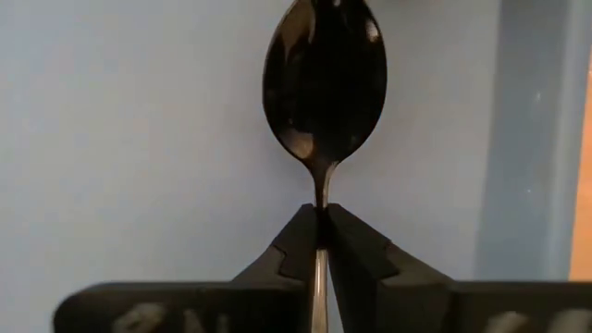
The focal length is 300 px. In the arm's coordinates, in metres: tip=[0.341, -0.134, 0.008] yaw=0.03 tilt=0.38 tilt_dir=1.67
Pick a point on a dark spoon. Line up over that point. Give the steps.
Dark spoon: pixel (326, 64)
Going straight down, the gripper lands at: (321, 211)
Error right in the image ≈ 0.000 m
Error up in the image ≈ 0.050 m
Image right, in the arm's axes = (cos(yaw), sin(yaw)) = (cos(0.03), sin(0.03)) = (1.000, 0.030)
Image up, in the arm's axes = (-sin(yaw), cos(yaw)) = (-0.030, 1.000)
Move = error right · image right + error up · image up = 0.000 · (1.000, 0.030) + 0.050 · (-0.030, 1.000) = (-0.002, 0.050) m
Goal = tip + move = (0.341, -0.134) + (-0.002, 0.050) = (0.339, -0.084) m
Length of the move = √((-0.002)² + 0.050²) = 0.050 m
Lined up before the move (within 0.02 m)? 0.050 ≥ 0.02, so no
